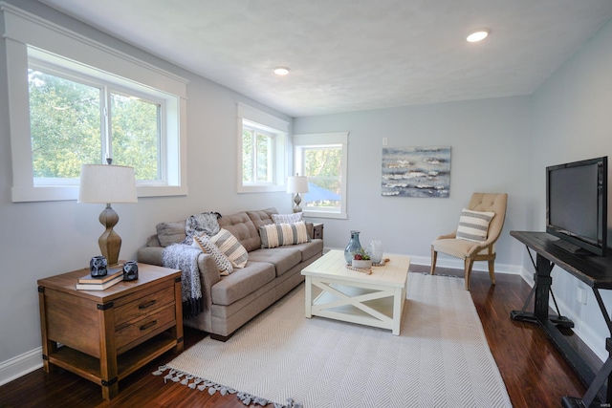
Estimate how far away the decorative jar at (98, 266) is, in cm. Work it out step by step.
Opposite edges: (98, 255), (98, 277)
Actual size ≈ 13.5 cm
Size in pixels = 277 − 255 = 22 px
Focal length ≈ 290 px
Depth = focal length × actual size ÷ size in pixels = 290 × 13.5 ÷ 22 = 178.0 cm
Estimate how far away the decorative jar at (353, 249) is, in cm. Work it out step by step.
Opposite edges: (358, 230), (347, 264)
Actual size ≈ 34.5 cm
Size in pixels = √((358 − 347)² + (264 − 230)²) = 36 px
Depth = focal length × actual size ÷ size in pixels = 290 × 34.5 ÷ 36 = 277.9 cm
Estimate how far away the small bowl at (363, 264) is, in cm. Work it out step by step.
Opposite edges: (351, 264), (371, 264)
Actual size ≈ 18.5 cm
Size in pixels = 371 − 351 = 20 px
Depth = focal length × actual size ÷ size in pixels = 290 × 18.5 ÷ 20 = 268.2 cm
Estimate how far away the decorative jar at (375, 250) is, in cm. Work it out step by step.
Opposite edges: (374, 239), (377, 264)
Actual size ≈ 24.1 cm
Size in pixels = √((377 − 374)² + (264 − 239)²) = 25 px
Depth = focal length × actual size ÷ size in pixels = 290 × 24.1 ÷ 25 = 279.6 cm
